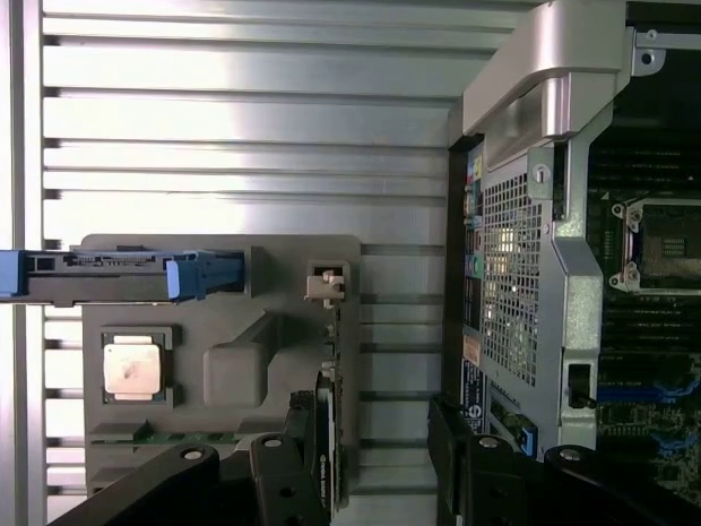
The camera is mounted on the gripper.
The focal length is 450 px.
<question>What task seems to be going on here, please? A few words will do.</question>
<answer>Assembling or servicing a computer</answer>
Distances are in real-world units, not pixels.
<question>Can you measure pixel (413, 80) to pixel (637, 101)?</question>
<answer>around 15.7 cm</answer>
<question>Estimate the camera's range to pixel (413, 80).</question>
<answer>around 35.4 cm</answer>
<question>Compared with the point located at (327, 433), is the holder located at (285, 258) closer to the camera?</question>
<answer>no</answer>
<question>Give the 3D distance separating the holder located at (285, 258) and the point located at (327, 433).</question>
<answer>around 13.9 cm</answer>
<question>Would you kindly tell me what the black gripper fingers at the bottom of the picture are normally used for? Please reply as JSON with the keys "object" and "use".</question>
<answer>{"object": "gripper fingers", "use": "grasping and moving objects"}</answer>
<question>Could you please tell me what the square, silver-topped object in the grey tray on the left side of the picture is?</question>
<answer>It is a computer processor (CPU).</answer>
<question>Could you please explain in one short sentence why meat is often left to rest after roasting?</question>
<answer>Resting helps the meat keep its juices when it is sliced.</answer>
